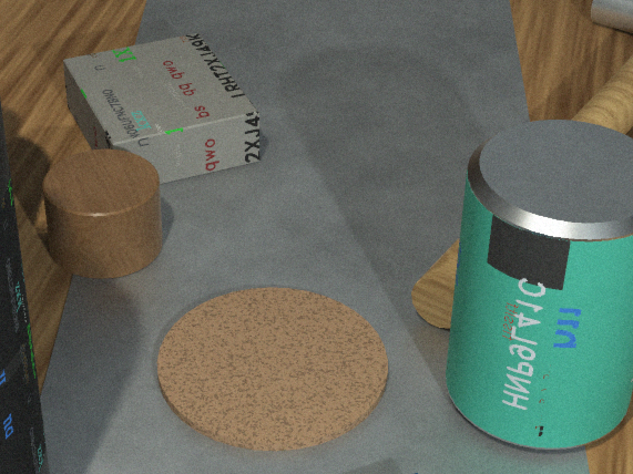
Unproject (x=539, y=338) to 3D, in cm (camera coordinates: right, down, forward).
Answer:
(8.1, 3.7, 51.4)

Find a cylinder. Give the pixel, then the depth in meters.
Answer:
(103, 213), 0.608 meters

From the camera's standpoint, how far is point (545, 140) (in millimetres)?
526

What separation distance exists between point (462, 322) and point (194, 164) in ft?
0.661

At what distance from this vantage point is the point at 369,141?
723 millimetres

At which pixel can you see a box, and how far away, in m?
[164,106], 0.689 m

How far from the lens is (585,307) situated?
1.652ft

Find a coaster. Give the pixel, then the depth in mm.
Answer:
(272, 369), 579 mm

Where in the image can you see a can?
(554,280)

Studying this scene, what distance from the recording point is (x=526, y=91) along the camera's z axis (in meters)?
0.767

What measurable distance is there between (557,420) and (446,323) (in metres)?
0.082

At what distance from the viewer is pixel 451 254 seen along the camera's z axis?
0.610 metres

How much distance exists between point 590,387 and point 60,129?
12.89 inches

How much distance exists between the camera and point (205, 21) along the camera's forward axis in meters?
0.821

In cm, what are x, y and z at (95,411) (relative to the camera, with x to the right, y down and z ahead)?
(-8.8, 7.0, 56.2)

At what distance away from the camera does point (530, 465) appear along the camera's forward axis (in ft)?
1.788

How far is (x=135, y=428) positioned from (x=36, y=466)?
8.2 cm

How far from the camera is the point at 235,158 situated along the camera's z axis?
0.698 metres
